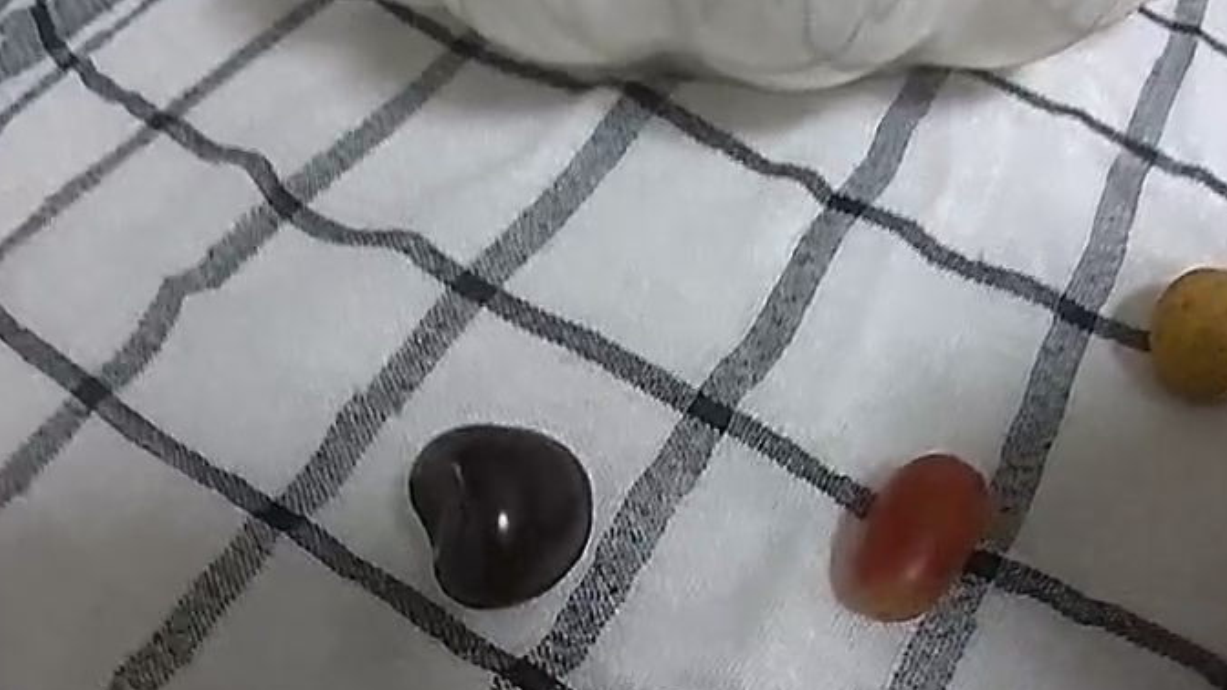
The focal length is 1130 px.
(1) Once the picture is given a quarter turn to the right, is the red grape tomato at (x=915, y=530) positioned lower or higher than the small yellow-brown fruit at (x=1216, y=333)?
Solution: Higher.
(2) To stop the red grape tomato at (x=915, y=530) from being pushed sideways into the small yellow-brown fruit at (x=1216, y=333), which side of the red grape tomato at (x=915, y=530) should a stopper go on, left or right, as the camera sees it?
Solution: Right.
